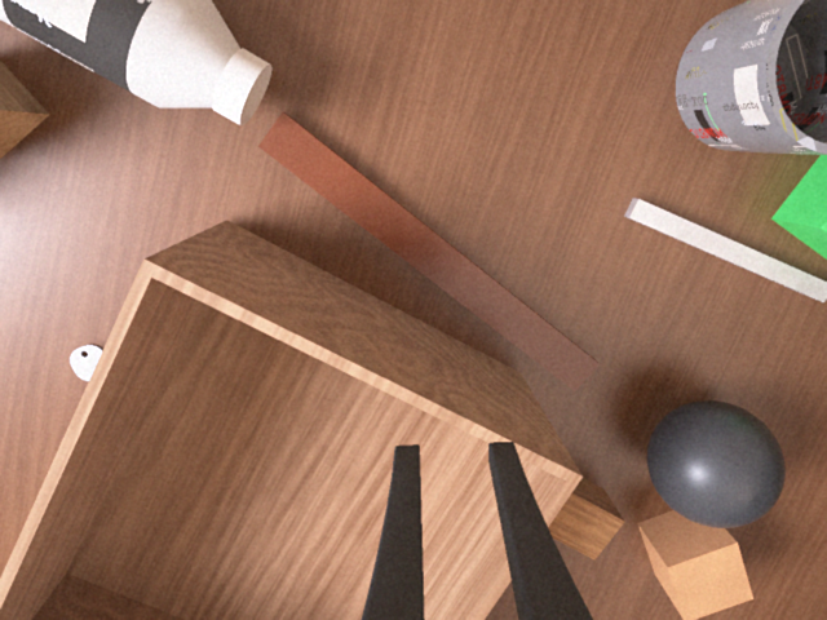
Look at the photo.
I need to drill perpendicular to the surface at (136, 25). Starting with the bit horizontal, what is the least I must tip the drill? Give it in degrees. Roughly 87°.
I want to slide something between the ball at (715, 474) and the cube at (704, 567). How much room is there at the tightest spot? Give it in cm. Roughly 1.5 cm.
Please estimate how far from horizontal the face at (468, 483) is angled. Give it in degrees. Roughly 90°.
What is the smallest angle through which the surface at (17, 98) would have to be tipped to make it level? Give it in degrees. Roughly 90°.
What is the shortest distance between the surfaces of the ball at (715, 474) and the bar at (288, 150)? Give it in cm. Roughly 4.5 cm.
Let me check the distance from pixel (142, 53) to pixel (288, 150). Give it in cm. Roughly 7.6 cm.
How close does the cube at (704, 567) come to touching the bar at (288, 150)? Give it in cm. Roughly 10.4 cm.
